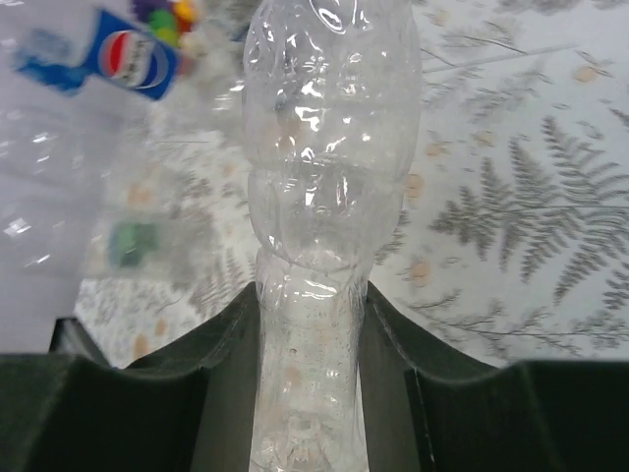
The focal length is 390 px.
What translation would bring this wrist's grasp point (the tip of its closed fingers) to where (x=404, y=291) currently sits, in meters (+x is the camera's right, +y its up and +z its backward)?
(0.060, -0.015, -0.105)

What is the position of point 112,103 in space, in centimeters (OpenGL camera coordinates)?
(-33.1, 22.3, -62.6)

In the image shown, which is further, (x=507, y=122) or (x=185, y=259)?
(x=185, y=259)

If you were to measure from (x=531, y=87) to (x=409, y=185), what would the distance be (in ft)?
0.294

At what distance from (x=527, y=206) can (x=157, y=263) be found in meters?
0.416

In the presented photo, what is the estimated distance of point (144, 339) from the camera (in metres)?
0.476

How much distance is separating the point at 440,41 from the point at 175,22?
36.6 cm

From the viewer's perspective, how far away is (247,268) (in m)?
0.364

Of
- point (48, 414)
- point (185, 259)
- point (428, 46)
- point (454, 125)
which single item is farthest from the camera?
point (185, 259)

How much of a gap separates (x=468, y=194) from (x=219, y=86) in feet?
1.056

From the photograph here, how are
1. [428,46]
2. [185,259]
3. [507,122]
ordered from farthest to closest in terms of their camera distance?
[185,259] > [428,46] > [507,122]

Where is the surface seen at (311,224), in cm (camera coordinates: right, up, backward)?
(-0.1, 0.5, -13.0)

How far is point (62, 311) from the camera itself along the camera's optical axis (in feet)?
2.261

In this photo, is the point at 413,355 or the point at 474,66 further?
the point at 474,66

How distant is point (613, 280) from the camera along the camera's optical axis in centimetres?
18.2

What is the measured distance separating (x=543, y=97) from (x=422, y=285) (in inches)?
5.05

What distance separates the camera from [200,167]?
0.445 meters

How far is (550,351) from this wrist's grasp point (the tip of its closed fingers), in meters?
0.136

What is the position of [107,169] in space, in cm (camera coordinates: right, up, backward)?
(-35.1, 12.0, -64.9)

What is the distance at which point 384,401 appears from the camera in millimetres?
83

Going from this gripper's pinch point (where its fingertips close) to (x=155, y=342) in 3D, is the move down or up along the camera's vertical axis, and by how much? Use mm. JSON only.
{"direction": "down", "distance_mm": 102}

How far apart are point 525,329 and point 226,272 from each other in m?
0.269

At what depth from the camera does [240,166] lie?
1.293ft

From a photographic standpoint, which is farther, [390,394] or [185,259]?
[185,259]

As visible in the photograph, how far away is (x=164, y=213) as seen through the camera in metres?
0.487

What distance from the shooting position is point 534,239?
20.7cm

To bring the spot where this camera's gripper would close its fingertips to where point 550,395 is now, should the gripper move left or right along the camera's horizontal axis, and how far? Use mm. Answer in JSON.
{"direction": "right", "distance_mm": 21}
